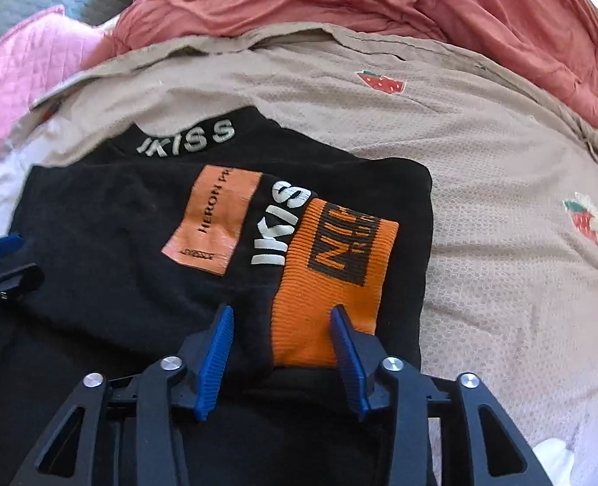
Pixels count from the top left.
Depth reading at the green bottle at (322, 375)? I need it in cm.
This photo doesn't show any green bottle.
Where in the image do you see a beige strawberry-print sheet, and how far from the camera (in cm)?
(481, 141), 22.0cm
